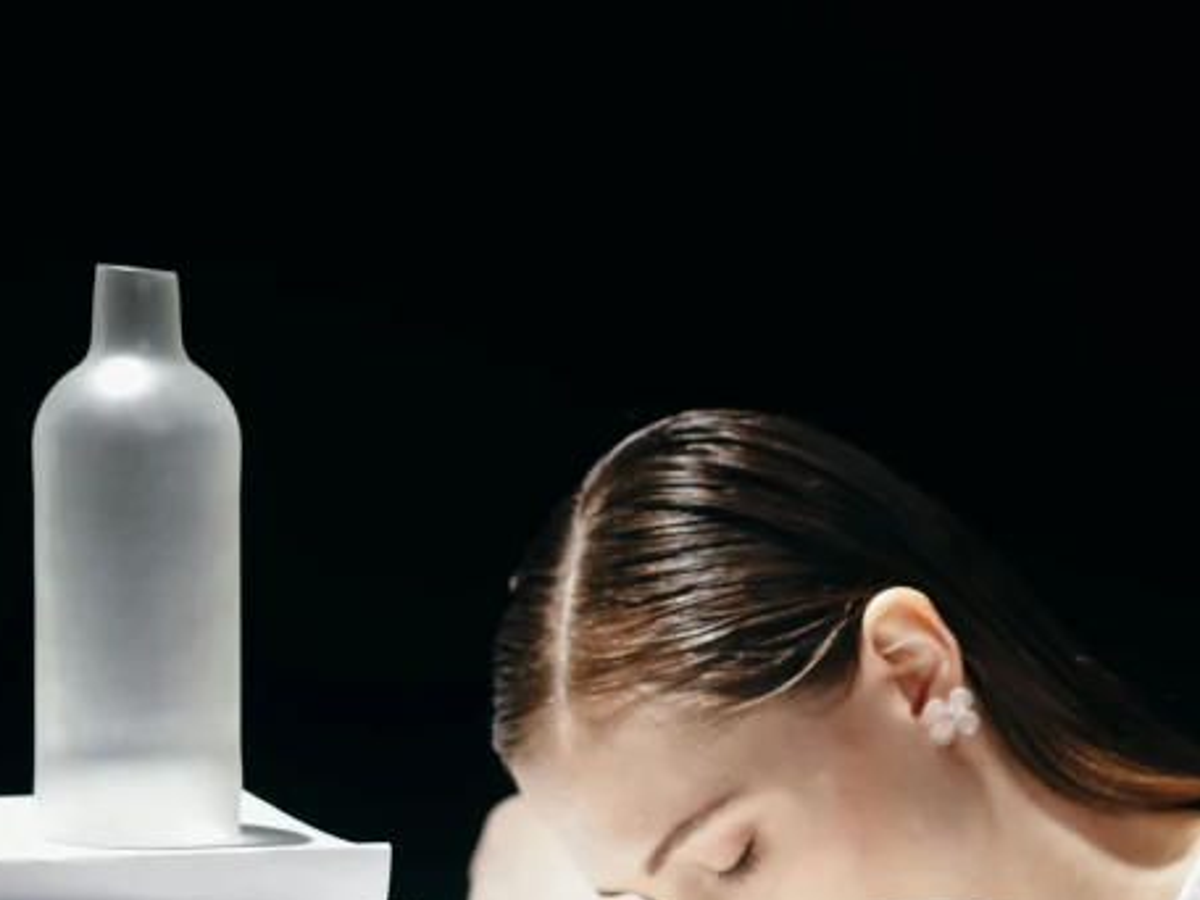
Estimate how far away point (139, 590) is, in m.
1.24
